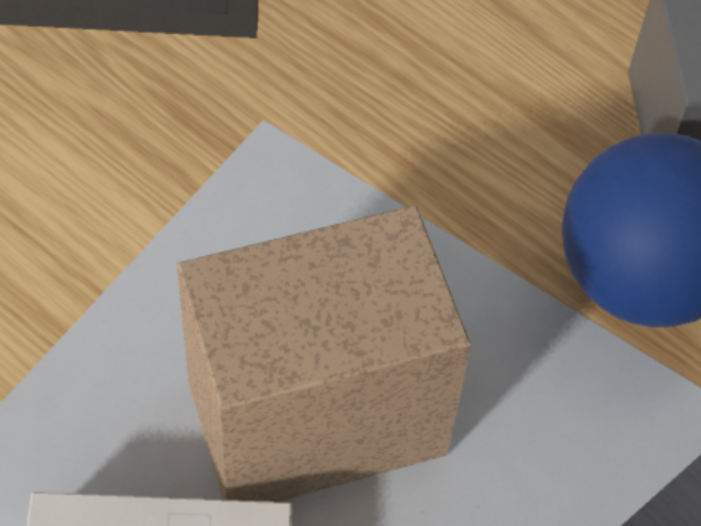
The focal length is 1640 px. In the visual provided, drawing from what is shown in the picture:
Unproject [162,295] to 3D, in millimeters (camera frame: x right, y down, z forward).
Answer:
(-67, 12, 580)

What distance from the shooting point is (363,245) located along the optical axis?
1.638 feet

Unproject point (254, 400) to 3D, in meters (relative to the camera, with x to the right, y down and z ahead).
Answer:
(-0.028, 0.040, 0.471)

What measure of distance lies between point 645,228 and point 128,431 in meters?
0.18

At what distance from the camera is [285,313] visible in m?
0.49

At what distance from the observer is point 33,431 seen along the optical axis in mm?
551

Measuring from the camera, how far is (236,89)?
62.8cm

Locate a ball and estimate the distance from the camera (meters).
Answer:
[660, 230], 0.530 meters

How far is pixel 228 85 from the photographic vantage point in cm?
62.9

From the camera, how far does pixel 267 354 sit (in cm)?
47.8

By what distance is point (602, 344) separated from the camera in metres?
0.58

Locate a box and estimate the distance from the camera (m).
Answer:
(322, 356), 0.479 m

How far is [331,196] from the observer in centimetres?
60.4
